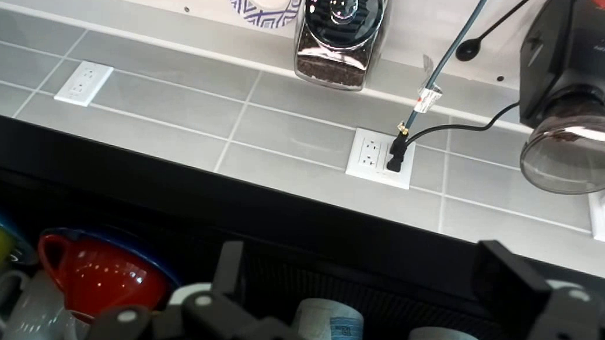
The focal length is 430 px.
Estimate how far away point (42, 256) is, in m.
0.361
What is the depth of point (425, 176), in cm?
73.1
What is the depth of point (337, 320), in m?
0.353
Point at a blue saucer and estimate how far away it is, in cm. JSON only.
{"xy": [23, 255], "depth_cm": 45.0}
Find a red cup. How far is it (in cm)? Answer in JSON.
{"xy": [103, 277], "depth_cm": 35.3}
